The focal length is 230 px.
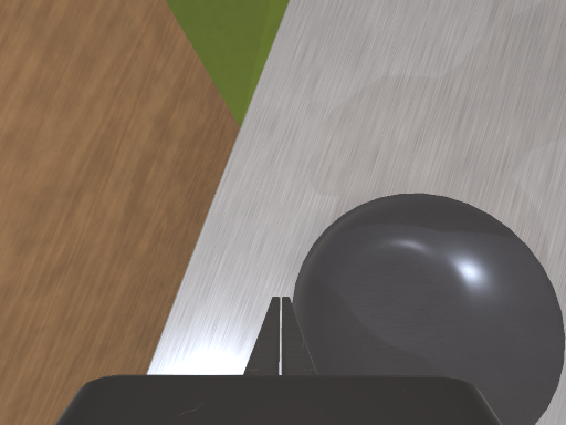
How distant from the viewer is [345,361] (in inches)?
7.20

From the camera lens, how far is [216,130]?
81.0cm

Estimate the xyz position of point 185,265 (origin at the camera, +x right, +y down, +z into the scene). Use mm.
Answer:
(-393, 211, 923)

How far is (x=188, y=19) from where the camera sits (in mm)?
1084

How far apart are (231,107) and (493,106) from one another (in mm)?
971

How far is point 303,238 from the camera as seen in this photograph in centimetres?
21.3

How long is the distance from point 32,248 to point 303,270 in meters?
0.484

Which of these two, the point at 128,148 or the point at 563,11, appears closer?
the point at 563,11

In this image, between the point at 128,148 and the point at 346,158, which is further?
the point at 128,148

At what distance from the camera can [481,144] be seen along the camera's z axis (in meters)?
0.207

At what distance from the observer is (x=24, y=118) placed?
32.0 centimetres

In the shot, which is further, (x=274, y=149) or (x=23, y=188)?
(x=23, y=188)

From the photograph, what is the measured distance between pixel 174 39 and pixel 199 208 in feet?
1.737

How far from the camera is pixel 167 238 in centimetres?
74.4

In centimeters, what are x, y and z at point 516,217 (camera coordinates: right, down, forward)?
(20.1, 0.4, 19.7)

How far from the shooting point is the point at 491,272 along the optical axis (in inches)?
6.83

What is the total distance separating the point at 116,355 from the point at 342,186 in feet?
2.832
